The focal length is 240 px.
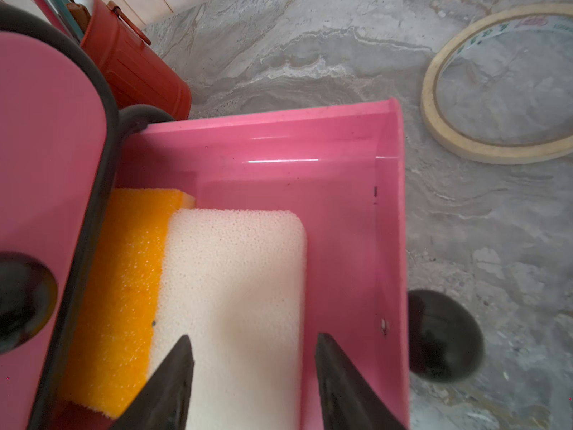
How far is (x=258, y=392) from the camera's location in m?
0.101

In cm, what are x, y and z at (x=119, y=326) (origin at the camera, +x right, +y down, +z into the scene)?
(-9.0, 5.7, 12.0)

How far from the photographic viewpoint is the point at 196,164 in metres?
0.151

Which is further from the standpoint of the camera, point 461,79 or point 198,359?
point 461,79

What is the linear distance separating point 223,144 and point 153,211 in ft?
0.174

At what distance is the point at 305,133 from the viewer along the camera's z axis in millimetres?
117

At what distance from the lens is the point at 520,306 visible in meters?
0.145

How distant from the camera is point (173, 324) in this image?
0.350 feet

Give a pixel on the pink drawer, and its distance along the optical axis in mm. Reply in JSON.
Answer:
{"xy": [299, 148], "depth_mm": 130}

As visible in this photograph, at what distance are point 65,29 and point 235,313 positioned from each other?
0.229 m

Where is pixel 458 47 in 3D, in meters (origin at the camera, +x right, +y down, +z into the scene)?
(0.114, -0.105, 0.175)

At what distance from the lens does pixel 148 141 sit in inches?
5.32

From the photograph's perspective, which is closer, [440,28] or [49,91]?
[49,91]

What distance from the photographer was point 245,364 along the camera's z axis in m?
0.102

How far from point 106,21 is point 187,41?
142 millimetres

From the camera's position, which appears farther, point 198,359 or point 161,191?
point 161,191

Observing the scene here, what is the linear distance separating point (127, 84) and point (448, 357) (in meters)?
0.291

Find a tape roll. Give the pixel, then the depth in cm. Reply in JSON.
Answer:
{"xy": [522, 81], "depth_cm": 16.6}

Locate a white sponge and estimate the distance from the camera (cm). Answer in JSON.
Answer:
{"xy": [231, 282], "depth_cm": 10.6}

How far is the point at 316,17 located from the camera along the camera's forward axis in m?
0.236

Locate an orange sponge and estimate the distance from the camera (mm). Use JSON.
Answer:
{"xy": [127, 289], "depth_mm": 123}
